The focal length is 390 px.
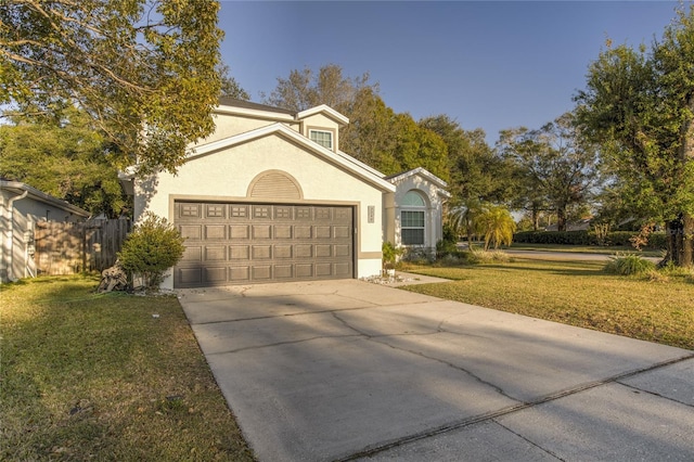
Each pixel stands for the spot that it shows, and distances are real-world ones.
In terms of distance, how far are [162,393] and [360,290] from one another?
713 cm

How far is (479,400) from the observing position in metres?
3.78

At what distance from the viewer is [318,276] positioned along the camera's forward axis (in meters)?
12.3

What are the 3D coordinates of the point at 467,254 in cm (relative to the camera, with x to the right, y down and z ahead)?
(601, 116, 1948)

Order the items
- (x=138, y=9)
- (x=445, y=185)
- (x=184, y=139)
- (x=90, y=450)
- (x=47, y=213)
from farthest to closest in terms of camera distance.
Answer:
(x=445, y=185), (x=47, y=213), (x=184, y=139), (x=138, y=9), (x=90, y=450)

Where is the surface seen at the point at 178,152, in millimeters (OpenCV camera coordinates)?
(-3623, -1689, 8422)

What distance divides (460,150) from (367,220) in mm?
29464

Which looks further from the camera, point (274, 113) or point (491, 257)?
point (491, 257)

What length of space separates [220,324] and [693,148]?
1481 centimetres

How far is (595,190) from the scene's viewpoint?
129 ft

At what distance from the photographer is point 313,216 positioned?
12266 millimetres

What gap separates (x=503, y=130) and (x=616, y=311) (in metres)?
38.6

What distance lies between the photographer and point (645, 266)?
12906 millimetres

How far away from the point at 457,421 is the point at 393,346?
2234mm

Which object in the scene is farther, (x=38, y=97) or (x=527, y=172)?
(x=527, y=172)

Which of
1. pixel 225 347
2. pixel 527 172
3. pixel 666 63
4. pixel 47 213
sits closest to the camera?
pixel 225 347

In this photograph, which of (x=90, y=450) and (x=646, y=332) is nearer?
(x=90, y=450)

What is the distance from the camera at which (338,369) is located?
468 centimetres

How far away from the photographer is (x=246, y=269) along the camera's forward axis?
36.8 feet

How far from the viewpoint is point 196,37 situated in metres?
7.36

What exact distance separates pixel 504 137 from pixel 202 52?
40.7 meters

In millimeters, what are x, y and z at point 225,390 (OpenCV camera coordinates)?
(-1256, 1646, 4035)

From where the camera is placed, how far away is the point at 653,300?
341 inches
